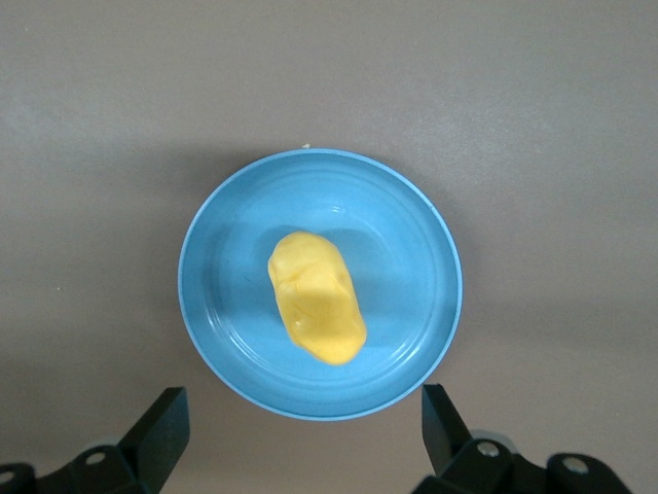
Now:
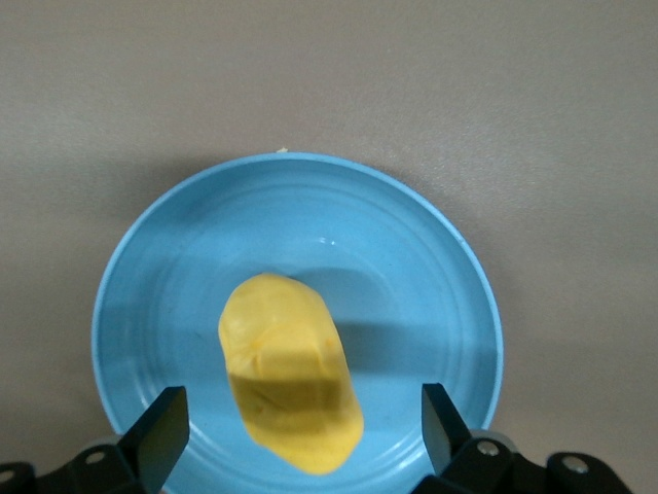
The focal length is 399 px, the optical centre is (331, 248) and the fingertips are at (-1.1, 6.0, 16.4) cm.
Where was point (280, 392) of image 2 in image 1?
[311, 307]
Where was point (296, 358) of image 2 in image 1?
[321, 284]
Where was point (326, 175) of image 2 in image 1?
[338, 163]
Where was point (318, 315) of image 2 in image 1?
[335, 258]
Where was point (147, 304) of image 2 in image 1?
[213, 257]
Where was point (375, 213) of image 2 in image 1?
[373, 189]
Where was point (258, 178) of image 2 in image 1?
[289, 166]
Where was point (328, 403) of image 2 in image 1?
[342, 316]
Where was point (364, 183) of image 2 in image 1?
[365, 168]
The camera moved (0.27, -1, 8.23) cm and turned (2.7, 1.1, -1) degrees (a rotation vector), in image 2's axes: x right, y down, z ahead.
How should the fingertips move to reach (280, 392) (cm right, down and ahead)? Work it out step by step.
Match in image 1: (311, 307)
Lens distortion: small
Without the rotation = (311, 307) rotated by (-2.7, -1.1, 1) degrees = (302, 326)
Disparity in y = 326 - 392 = -66 px
Pixels from centre = 326 - 248 = 78 px
Depth = (focal length · move down - pixels from centre · move ahead) / disparity = (399 · (-1) - 78 · 8.23) / (-66) = (-399 - 641.94) / (-66) = -1040.94 / (-66) = 15.8 cm
Right of the camera = (x - centre x) · depth / focal length = (280 - 331) · 15.8 / 399 = -2.0 cm
Down from the camera = (y - centre y) · depth / focal length = (392 - 248) · 15.8 / 399 = 5.7 cm
From the fingertips = (right, down, depth) - fingertips = (-2.0, 5.7, 15.8) - (-1.1, 6.0, 16.4) = (-0.9, -0.3, -0.6) cm
Between the fingers? yes
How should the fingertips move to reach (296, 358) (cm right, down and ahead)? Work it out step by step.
Match in image 1: (321, 284)
Lens distortion: small
Without the rotation = (321, 284) rotated by (-2.7, -1.1, 1) degrees = (312, 303)
Disparity in y = 303 - 358 = -55 px
Pixels from centre = 303 - 248 = 55 px
Depth = (focal length · move down - pixels from centre · move ahead) / disparity = (399 · (-1) - 55 · 8.23) / (-55) = (-399 - 452.65) / (-55) = -851.65 / (-55) = 15.5 cm
Right of the camera = (x - centre x) · depth / focal length = (296 - 331) · 15.5 / 399 = -1.4 cm
Down from the camera = (y - centre y) · depth / focal length = (358 - 248) · 15.5 / 399 = 4.3 cm
From the fingertips = (right, down, depth) - fingertips = (-1.4, 4.3, 15.5) - (-1.1, 6.0, 16.4) = (-0.3, -1.7, -0.9) cm
Between the fingers? no
